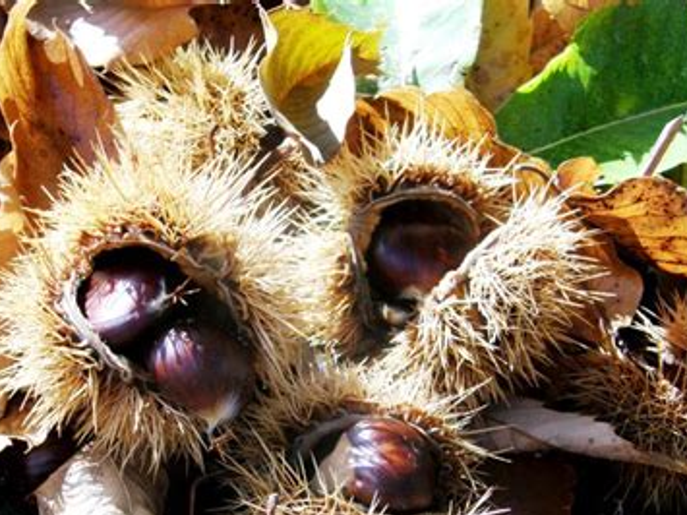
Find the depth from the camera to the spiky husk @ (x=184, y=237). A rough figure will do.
Approximately 0.43 metres.
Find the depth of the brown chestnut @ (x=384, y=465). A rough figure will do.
Approximately 0.42 metres.
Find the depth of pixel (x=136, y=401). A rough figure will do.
Approximately 0.43 metres.
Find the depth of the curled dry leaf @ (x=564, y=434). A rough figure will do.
Approximately 0.45 metres.
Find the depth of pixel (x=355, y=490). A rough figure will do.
Approximately 0.42 metres.
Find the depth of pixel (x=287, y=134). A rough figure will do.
Approximately 0.47 metres.
